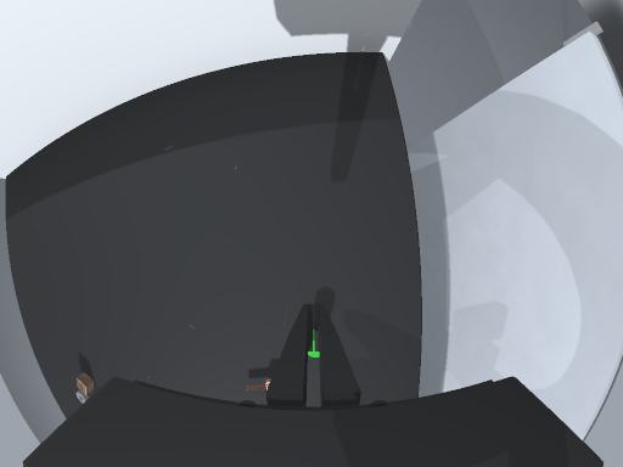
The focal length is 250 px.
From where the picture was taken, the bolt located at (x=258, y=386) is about 198 mm away.
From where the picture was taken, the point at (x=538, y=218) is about 254 mm away.
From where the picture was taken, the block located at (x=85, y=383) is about 192 mm away.
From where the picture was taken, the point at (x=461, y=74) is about 1008 mm away.
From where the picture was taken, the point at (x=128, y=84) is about 163 mm away.
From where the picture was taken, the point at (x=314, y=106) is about 193 mm away.
